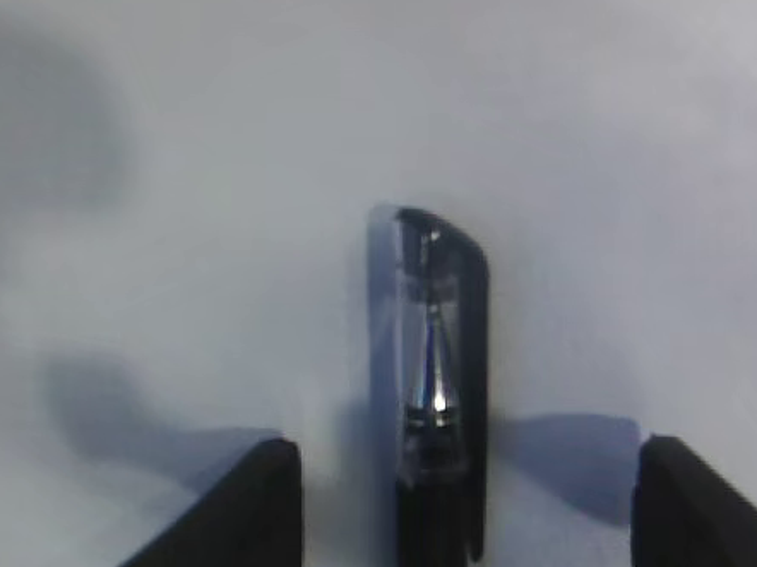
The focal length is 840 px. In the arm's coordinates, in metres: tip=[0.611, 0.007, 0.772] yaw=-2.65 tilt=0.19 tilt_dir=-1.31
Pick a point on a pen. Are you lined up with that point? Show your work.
Pen: at (441, 262)
Where the gripper would land: (467, 498)
Error right in the image ≈ -0.004 m
Error up in the image ≈ 0.035 m
Image right, in the arm's axes = (cos(yaw), sin(yaw)) = (cos(-2.65), sin(-2.65)) = (-0.882, -0.472)
Image up, in the arm's axes = (-sin(yaw), cos(yaw)) = (0.472, -0.882)
Move = error right × image right + error up × image up = -0.004 × (-0.882, -0.472) + 0.035 × (0.472, -0.882) = (0.020, -0.029) m
Target = tip + move = (0.611, 0.007) + (0.020, -0.029) = (0.631, -0.022) m
Distance to move = √(0.020² + (-0.029)²) = 0.035 m
Lined up (within 0.02 m)? 0.035 ≥ 0.02, so no
